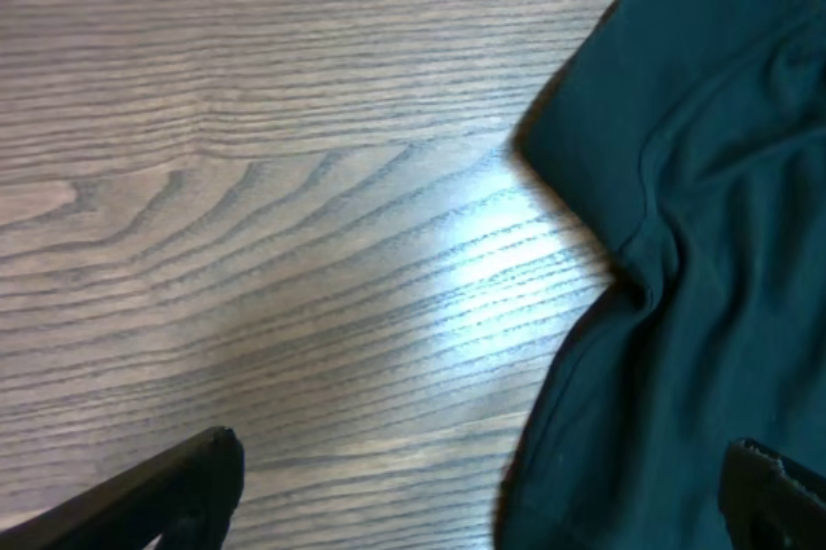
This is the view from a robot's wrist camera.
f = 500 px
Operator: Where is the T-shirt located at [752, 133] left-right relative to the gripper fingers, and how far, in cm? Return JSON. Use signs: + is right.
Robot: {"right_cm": 12.5}
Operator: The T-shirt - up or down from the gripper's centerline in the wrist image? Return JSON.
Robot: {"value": "up"}
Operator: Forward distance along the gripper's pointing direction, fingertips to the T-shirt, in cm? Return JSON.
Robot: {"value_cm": 16.8}
